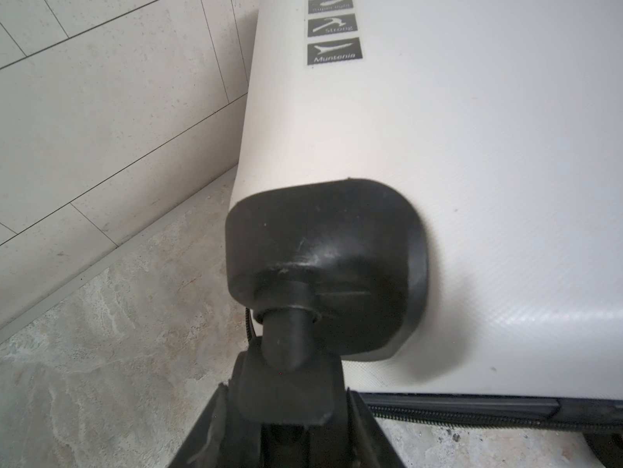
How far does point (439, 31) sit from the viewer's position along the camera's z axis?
0.438 ft

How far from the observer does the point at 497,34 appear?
0.127 m

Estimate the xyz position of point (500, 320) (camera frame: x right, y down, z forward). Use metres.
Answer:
(0.054, 0.024, 0.082)

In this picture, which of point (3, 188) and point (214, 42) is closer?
point (3, 188)

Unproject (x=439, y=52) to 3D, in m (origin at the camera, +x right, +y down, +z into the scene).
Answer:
(0.054, -0.073, 0.125)

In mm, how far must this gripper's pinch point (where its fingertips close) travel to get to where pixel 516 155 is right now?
112

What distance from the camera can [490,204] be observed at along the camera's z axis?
0.294 feet

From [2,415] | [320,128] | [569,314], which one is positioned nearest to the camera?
[569,314]

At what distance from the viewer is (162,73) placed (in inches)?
11.27

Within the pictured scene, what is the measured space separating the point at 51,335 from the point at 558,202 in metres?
0.432

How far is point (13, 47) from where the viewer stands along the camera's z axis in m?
0.195

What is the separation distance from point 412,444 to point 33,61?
44.8cm

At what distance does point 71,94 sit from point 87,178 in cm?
8.5

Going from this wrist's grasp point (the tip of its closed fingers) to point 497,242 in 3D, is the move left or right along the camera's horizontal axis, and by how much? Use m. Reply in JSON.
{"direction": "right", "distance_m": 0.067}

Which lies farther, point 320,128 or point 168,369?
point 168,369

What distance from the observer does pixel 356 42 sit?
0.133 m

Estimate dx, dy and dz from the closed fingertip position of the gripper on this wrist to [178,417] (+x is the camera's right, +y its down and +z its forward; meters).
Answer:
(-0.117, 0.108, 0.139)

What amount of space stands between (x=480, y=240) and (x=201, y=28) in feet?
1.142

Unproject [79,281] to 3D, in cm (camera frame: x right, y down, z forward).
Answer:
(-30.4, 5.8, 30.6)

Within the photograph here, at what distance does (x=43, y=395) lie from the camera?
23.4 centimetres

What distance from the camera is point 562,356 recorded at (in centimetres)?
8.4

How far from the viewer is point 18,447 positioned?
0.689 feet

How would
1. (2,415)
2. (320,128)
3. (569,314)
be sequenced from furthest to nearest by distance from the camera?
(2,415)
(320,128)
(569,314)

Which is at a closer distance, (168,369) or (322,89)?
(322,89)

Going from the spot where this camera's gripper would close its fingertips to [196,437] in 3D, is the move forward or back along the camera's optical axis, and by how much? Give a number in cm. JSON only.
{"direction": "back", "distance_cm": 2.9}

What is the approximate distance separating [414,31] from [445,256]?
0.356 ft

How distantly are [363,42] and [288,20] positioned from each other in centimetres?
4.9
